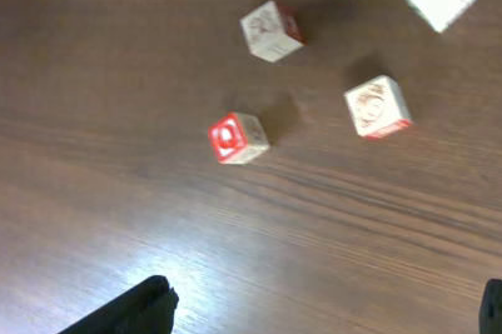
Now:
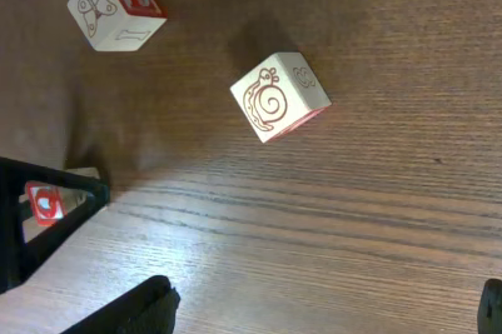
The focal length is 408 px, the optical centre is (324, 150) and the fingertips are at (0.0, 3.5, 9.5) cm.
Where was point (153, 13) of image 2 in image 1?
[297, 37]
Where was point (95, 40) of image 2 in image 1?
[254, 46]
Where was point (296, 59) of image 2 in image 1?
[395, 84]
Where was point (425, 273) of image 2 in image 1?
[457, 267]
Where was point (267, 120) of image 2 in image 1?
[367, 119]
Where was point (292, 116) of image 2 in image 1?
[386, 121]
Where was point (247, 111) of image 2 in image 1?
[353, 111]
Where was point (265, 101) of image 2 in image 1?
[369, 106]
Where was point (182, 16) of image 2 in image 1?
[314, 45]
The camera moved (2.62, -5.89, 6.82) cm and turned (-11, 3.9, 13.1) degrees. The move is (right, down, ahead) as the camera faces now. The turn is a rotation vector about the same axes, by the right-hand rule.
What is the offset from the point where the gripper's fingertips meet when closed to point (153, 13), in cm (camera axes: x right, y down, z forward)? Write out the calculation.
In image 1: (297, 37)
Lens distortion: small
Corrected for the turn = (297, 37) rotated by (11, -3.9, -13.1) degrees = (229, -41)
Parallax in x = 229 - 153 = 76 px
Pixels from centre = 229 - 324 = -95 px
Depth = (focal length * move right - pixels from centre * move ahead) / parallax = (408 * 2.62 - (-95) * 6.82) / 76 = (1068.96 - (-647.9)) / 76 = 1716.86 / 76 = 22.6 cm
Right of the camera: about -9.6 cm
Down from the camera: about -7.7 cm
Offset = (right, down, depth) - fingertips = (-9.6, -7.7, 22.6) - (0.0, 3.5, 9.5) = (-9.6, -11.2, 13.1) cm
Between the fingers? no
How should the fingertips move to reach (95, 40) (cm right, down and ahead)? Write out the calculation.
In image 1: (254, 46)
Lens distortion: small
Corrected for the turn = (254, 46) rotated by (11, -3.9, -13.1) degrees = (186, -21)
Parallax in x = 186 - 95 = 91 px
Pixels from centre = 186 - 324 = -138 px
Depth = (focal length * move right - pixels from centre * move ahead) / parallax = (408 * 2.62 - (-138) * 6.82) / 91 = (1068.96 - (-941.16)) / 91 = 2010.12 / 91 = 22.1 cm
Right of the camera = (x - centre x) * depth / focal length = (95 - 324) * 22.1 / 408 = -12.4 cm
Down from the camera = (y - centre y) * depth / focal length = (40 - 150) * 22.1 / 408 = -6.0 cm
Offset = (right, down, depth) - fingertips = (-12.4, -6.0, 22.1) - (0.0, 3.5, 9.5) = (-12.4, -9.5, 12.6) cm
Between the fingers? no
